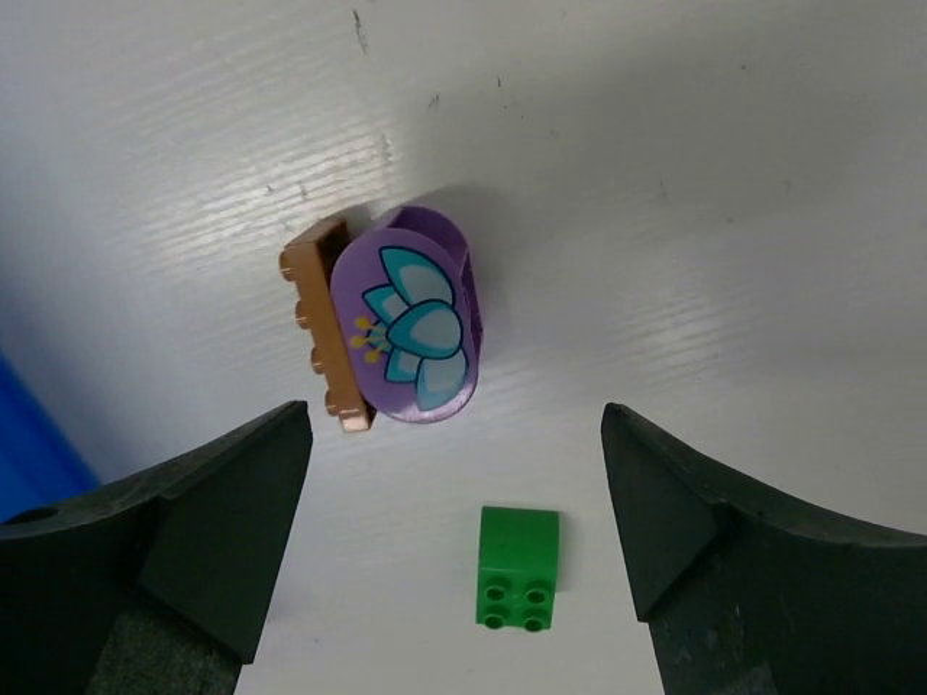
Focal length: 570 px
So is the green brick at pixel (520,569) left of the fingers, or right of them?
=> Right.
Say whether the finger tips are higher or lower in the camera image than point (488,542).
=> Higher.
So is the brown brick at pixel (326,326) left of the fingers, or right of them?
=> Left.
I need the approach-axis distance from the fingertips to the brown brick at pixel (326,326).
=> 3.1 centimeters.
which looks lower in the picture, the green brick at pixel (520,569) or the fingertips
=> The green brick at pixel (520,569).
